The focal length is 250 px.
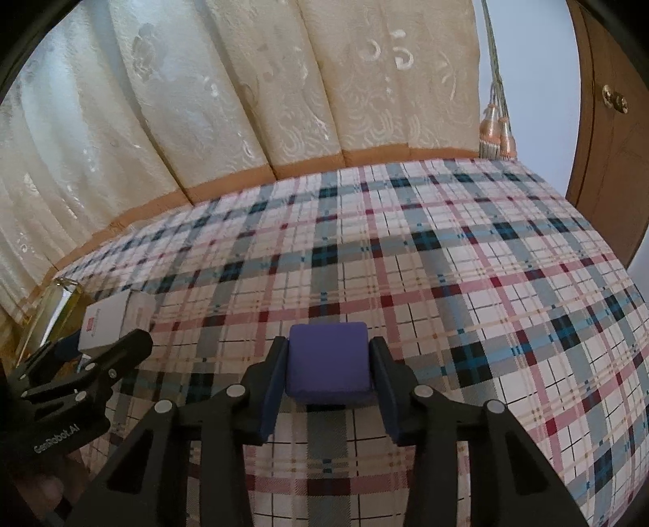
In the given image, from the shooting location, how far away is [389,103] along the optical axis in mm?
237

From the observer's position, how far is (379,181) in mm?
273

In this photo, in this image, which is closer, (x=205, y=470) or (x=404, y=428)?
(x=205, y=470)

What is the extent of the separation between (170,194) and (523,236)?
46.5 cm

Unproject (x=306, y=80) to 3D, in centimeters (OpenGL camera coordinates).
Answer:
(-2.5, 22.9, -21.9)

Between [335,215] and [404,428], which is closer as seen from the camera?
[404,428]

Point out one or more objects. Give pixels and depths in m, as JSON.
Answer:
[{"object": "purple block", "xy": [329, 358], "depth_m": 0.107}, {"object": "curtain", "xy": [202, 121], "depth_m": 0.244}]

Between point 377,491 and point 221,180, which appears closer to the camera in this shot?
point 377,491

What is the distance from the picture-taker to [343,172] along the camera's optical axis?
0.30 m

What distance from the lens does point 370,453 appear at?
9.9cm

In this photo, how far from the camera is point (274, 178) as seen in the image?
1.056ft

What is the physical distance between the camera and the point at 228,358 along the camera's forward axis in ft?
0.49

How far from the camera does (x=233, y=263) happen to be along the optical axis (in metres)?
0.22

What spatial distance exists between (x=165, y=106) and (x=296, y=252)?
0.916ft

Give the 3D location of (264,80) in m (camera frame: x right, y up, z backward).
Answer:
(-0.074, 0.234, -0.218)

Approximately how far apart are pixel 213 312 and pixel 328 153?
0.24 meters

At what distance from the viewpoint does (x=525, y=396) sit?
9.5cm
